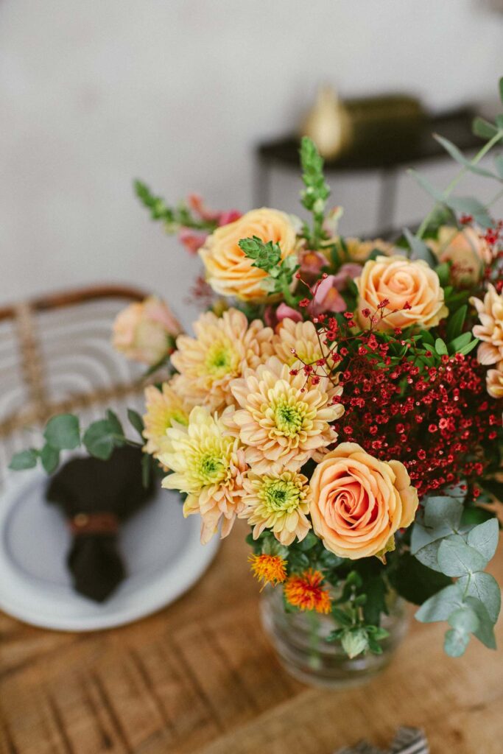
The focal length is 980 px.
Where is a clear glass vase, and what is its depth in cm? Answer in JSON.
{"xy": [321, 652], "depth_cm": 93.0}
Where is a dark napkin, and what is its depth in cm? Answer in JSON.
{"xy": [99, 515], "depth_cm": 105.5}
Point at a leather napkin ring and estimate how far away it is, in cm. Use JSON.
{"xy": [94, 523], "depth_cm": 105.1}
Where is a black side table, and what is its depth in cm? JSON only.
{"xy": [375, 157], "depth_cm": 196.8}
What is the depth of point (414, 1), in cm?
211.4
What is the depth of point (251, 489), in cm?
74.5
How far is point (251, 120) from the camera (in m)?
2.061
